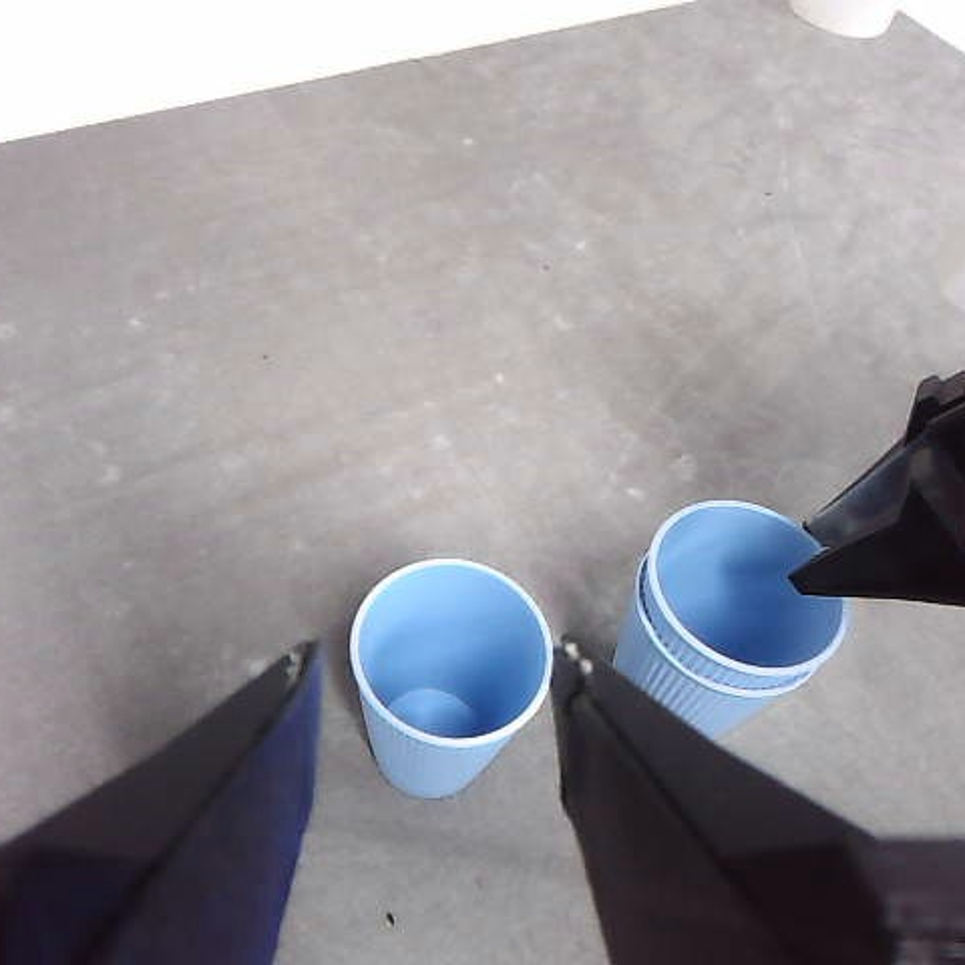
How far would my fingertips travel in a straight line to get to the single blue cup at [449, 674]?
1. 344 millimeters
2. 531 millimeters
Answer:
1. 344 millimeters
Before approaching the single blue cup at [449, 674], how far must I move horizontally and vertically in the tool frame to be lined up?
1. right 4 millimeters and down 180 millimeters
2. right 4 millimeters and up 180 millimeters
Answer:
1. right 4 millimeters and down 180 millimeters
